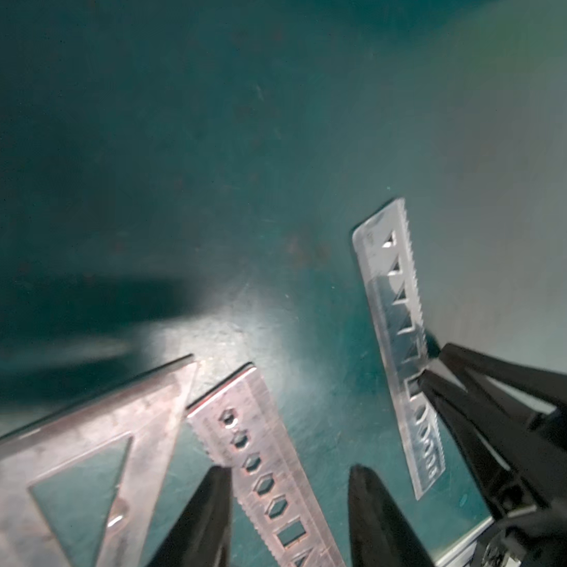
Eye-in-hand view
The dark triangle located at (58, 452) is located 7.0 cm from the end effector's fingertips.
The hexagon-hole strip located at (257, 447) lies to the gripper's left.
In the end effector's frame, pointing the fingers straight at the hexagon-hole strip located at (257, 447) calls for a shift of 1.5 cm to the left and 3.3 cm down.
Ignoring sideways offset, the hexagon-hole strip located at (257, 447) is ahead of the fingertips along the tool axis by 4.1 cm.
